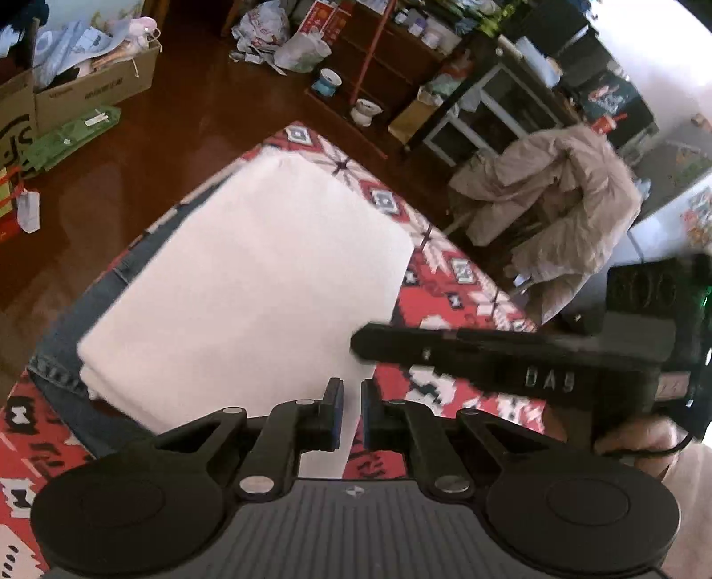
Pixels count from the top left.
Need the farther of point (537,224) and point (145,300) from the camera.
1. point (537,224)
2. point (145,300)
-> 1
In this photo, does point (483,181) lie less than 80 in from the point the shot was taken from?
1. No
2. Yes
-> 2
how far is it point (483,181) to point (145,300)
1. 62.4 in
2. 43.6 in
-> 2
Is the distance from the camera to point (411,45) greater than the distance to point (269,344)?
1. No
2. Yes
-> 2
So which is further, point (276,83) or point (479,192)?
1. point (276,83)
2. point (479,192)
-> 1
